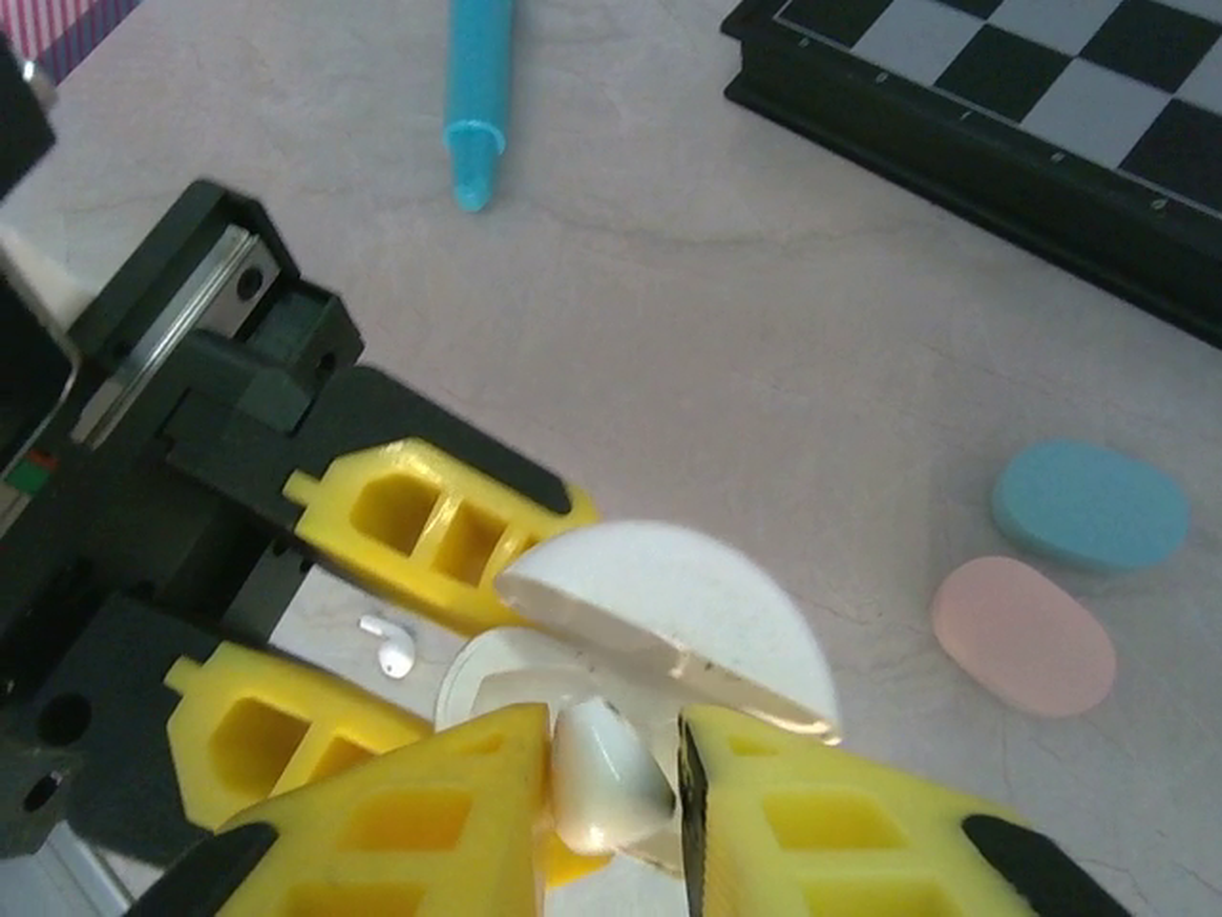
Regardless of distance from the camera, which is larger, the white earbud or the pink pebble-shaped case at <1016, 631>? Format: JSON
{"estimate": "pink pebble-shaped case"}

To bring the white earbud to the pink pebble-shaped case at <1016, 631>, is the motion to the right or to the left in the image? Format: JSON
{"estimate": "right"}

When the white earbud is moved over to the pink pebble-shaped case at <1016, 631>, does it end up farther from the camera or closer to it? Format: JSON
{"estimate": "farther"}

